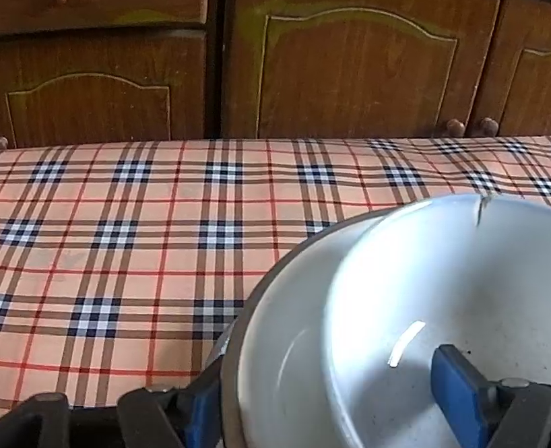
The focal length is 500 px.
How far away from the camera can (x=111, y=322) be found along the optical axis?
0.380 metres

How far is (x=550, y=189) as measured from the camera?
57.9 cm

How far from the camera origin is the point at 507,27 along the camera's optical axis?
634 millimetres

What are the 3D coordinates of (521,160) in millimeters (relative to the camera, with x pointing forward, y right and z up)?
(627, 334, 91)

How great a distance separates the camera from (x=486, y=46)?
2.143 feet

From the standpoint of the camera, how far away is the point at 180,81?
69.8cm

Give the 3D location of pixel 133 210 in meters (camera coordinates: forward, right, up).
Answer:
(0.488, -0.142, 0.014)

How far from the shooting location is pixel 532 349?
157mm

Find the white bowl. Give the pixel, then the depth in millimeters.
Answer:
[531,299], 160 millimeters

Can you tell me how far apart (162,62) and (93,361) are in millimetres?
466

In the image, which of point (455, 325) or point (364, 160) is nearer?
point (455, 325)

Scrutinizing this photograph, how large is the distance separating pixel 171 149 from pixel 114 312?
0.245 metres

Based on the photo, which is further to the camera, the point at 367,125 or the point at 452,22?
the point at 367,125

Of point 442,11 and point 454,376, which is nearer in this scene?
point 454,376

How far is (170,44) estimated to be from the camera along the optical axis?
66.2 cm

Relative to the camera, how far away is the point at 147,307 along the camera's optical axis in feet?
1.295

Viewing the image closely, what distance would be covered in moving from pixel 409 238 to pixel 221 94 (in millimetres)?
643

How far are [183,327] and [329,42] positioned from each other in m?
0.453
